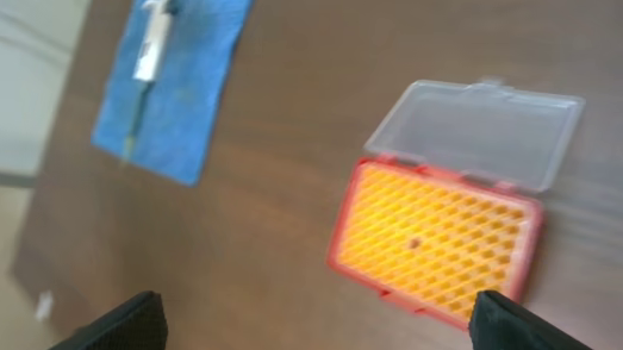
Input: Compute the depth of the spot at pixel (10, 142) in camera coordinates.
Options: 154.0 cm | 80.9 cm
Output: 154.0 cm
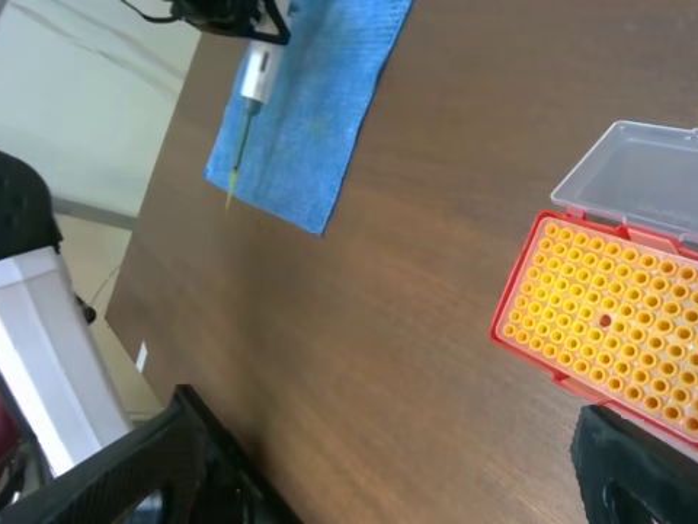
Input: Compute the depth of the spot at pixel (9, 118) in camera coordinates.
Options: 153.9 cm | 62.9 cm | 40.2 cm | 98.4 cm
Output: 153.9 cm
